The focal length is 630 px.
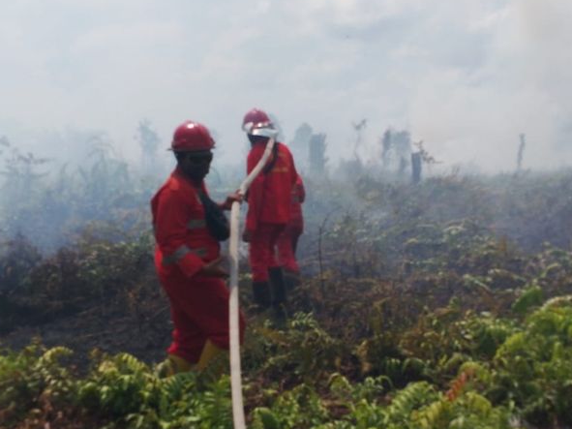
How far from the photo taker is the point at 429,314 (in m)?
5.76

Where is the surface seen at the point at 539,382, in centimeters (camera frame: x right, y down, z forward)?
(170, 112, 423)

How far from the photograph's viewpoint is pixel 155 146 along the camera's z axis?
37678 mm

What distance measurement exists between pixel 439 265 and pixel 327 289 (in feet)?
9.12

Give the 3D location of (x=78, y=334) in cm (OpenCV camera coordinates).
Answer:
(-217, 126, 660)

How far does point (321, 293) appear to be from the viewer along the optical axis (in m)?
6.75

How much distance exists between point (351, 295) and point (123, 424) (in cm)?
318

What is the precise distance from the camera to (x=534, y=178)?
20.3m

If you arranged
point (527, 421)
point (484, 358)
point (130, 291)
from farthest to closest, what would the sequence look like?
point (130, 291) > point (484, 358) > point (527, 421)

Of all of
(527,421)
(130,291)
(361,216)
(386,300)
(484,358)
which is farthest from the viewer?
(361,216)

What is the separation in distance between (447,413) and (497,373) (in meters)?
1.08

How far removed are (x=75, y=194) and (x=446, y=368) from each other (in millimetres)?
14700

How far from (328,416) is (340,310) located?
2.32 meters

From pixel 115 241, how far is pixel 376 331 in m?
6.52

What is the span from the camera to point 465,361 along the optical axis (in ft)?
15.9

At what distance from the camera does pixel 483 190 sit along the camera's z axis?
15.7m

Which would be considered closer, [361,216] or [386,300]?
[386,300]

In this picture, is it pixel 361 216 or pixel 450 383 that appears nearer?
pixel 450 383

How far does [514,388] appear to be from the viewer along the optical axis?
13.9ft

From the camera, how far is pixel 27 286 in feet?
25.2

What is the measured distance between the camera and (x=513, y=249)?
9222 mm

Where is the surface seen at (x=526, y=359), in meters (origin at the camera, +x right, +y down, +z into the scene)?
(1.68, 1.02, 4.42)
